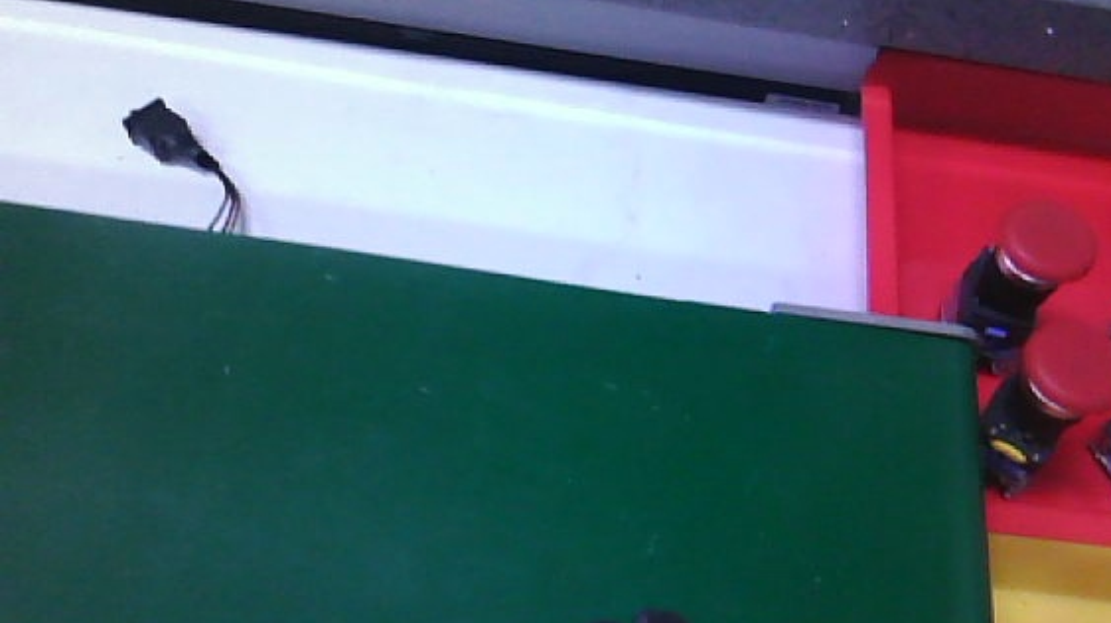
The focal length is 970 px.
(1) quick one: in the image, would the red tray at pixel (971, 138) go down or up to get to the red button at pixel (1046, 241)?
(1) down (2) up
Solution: (1)
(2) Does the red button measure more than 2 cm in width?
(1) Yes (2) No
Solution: (1)
